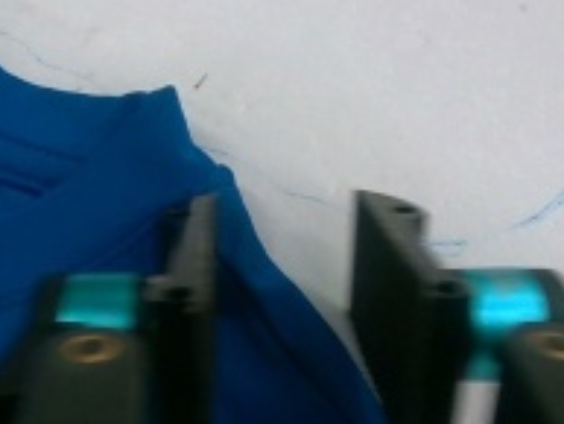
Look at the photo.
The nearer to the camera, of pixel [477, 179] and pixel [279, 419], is pixel [279, 419].
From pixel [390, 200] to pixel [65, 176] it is 5 cm.
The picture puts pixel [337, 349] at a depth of 10 cm.
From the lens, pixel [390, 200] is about 10 cm away.
